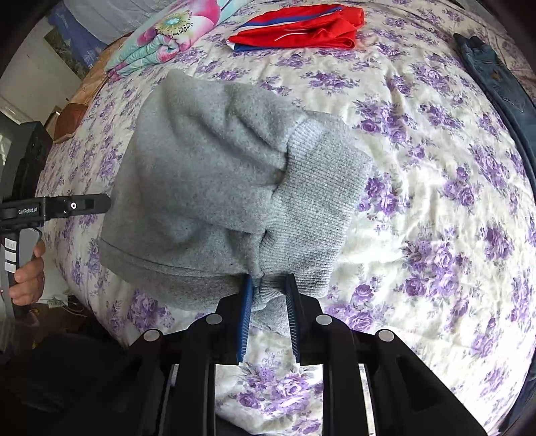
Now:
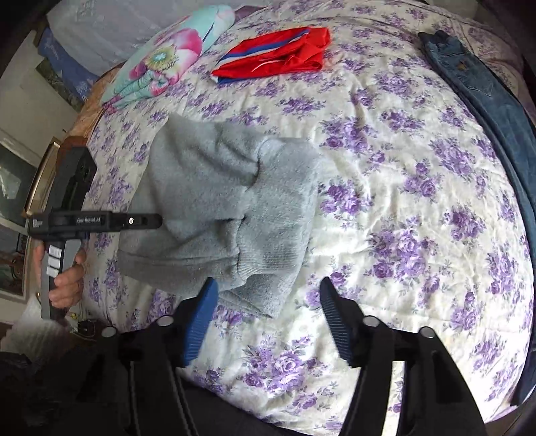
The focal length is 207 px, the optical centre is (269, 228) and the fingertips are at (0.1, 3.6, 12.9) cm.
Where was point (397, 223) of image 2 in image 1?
[435, 233]
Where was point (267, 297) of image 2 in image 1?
[282, 314]
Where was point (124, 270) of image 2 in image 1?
[102, 259]
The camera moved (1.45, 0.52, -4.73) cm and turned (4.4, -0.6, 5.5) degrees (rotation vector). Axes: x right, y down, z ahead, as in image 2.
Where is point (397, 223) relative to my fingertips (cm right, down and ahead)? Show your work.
Match in image 1: (435, 233)
Lens distortion: too large to triangulate
Estimated depth ≈ 18.2 cm
Right of the camera ≈ 13.0 cm
Down from the camera ≈ -0.5 cm
Offset = (right, down, depth) − fingertips = (13.0, -0.5, 18.2) − (0.1, 3.6, 12.9) = (12.9, -4.1, 5.3) cm
Is that point where the fingertips would close? no
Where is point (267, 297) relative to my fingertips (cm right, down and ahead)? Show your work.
Match in image 1: (282, 314)
Lens distortion: small
With the camera's turn undone = (282, 314) rotated by (-4.4, 0.6, -5.5) degrees = (294, 332)
Parallax in y = 332 − 297 = 35 px
Pixels from centre = 332 − 228 = 104 px
Depth = (focal length × move down − pixels from centre × move ahead) ÷ parallax = (207 × 0.52 − 104 × (-4.73)) ÷ 35 = (107.64 − (-491.92)) ÷ 35 = 599.56 ÷ 35 = 17.1 cm
Right of the camera ≈ -0.2 cm
Down from the camera ≈ 5.9 cm
Offset = (right, down, depth) − fingertips = (-0.2, 5.9, 17.1) − (0.1, 3.6, 12.9) = (-0.3, 2.3, 4.2) cm
Is that point where the fingertips would close? no
